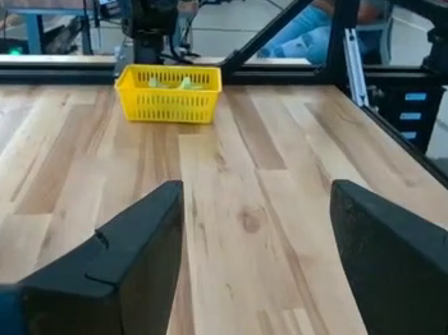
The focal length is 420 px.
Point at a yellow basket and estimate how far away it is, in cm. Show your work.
Location: (152, 105)
Endpoints: (118, 92), (217, 95)
Size in the image = sqrt((217 - 118)**2 + (95 - 92)**2) = 99 px
Actual size ~ 14.3 cm
Depth = focal length * actual size / size in the image = 420 * 14.3 / 99 = 60.7 cm
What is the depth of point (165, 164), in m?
0.519
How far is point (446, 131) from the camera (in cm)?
279.1
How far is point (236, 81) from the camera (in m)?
0.796
